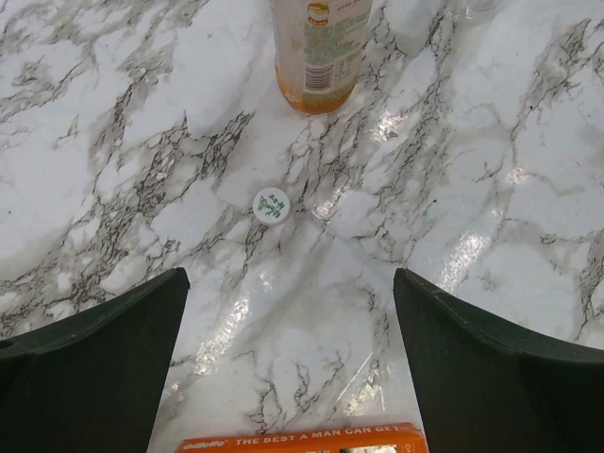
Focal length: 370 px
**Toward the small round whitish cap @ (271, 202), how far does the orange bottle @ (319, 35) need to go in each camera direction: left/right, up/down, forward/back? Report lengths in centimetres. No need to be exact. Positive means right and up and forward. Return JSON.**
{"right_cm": -3, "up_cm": -9, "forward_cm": 8}

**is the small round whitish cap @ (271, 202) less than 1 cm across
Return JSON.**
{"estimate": false}

